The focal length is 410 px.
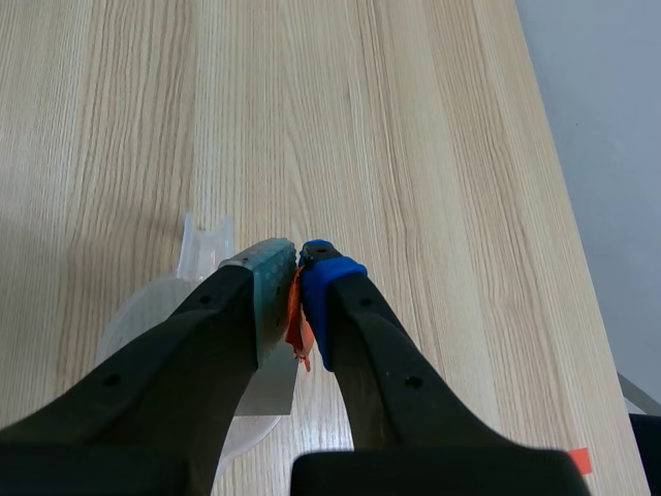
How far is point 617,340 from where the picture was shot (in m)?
1.071

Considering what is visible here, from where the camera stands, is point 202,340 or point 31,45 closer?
point 202,340

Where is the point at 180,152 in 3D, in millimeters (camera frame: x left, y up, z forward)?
(121, 72, 311)

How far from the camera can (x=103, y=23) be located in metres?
0.322

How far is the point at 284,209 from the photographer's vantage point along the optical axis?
0.326 m

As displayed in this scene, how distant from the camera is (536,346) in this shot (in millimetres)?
369

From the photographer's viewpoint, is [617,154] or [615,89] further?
[617,154]

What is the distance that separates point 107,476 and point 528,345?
0.387 metres

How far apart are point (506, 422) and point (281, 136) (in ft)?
1.006

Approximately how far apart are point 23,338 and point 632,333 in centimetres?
125.4

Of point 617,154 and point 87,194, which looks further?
point 617,154

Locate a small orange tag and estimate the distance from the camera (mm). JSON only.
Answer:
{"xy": [296, 321], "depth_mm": 125}

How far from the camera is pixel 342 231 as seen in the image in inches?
13.27

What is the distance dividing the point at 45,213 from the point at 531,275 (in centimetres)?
40.7

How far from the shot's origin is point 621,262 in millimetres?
877

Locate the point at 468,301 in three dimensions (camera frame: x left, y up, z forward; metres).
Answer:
(-0.117, -0.049, 0.359)

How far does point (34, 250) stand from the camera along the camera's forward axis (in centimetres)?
25.9

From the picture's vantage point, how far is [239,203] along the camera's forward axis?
0.315 meters
